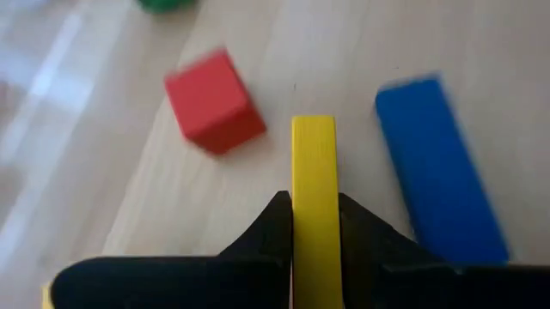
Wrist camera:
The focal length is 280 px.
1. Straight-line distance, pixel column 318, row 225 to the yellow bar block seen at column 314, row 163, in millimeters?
They're about 19 millimeters apart.
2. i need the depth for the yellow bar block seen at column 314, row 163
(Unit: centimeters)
The yellow bar block seen at column 314, row 163 sits about 8.6 centimeters away.
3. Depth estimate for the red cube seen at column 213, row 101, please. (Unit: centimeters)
10.7 centimeters, roughly.
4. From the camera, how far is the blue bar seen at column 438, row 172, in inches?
3.9 inches, roughly.
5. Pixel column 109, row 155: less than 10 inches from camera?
yes
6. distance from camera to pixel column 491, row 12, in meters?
About 0.126 meters from the camera.
